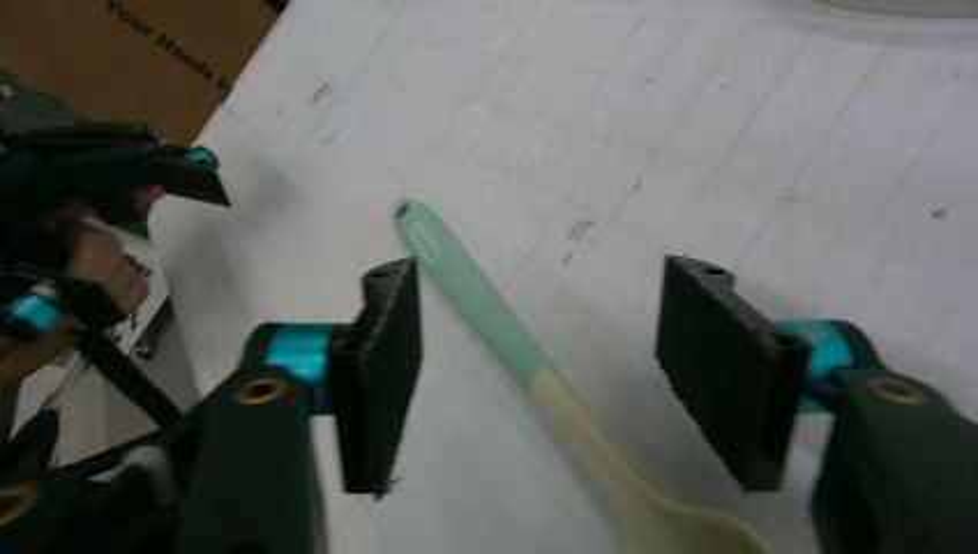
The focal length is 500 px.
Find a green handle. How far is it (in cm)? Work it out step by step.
Position in the image: (453, 271)
Edges: (452, 306), (485, 280)
Apparent span = √((485 − 452)² + (306 − 280)²) = 42 px
True span ≈ 1.5 cm
Distance = focal length × true span ÷ apparent span = 500 × 1.5 ÷ 42 = 17.9 cm
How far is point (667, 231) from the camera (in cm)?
13.6
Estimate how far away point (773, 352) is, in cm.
6.2
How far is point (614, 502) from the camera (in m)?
0.116
